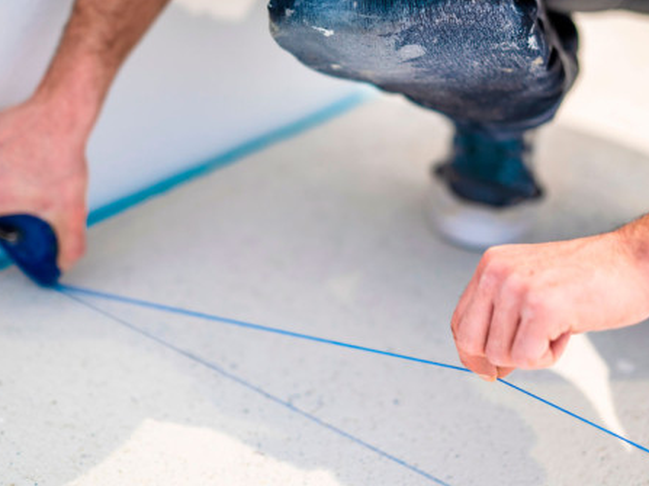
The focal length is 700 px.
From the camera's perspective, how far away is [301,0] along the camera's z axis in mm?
702

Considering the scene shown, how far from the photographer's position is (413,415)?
29.5 inches

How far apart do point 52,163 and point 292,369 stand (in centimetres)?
36

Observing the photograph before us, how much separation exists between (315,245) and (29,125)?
1.36ft

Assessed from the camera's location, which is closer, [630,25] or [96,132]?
[96,132]

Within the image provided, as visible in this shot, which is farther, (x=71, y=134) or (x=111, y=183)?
(x=111, y=183)

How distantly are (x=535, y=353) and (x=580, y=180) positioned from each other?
27.6 inches

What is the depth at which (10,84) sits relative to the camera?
84 cm

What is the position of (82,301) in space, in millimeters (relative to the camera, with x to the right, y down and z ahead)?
(-301, 72, 868)

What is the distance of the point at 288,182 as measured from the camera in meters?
1.14

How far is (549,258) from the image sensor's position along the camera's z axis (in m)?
0.56

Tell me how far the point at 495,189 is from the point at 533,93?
0.26m

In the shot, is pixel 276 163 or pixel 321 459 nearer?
pixel 321 459

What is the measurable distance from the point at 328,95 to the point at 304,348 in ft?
2.16

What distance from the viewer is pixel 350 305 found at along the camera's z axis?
0.90m

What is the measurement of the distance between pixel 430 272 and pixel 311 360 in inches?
9.6

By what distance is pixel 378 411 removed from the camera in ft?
2.47

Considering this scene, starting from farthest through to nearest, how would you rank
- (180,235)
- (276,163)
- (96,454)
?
(276,163), (180,235), (96,454)

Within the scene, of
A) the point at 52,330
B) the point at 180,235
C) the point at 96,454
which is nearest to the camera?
the point at 96,454

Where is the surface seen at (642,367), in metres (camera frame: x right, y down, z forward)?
(0.38, 0.15, 0.83)

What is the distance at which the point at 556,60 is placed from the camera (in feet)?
2.49

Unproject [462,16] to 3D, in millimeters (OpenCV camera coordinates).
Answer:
(134, -220, 675)

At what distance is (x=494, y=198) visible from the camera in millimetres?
1021
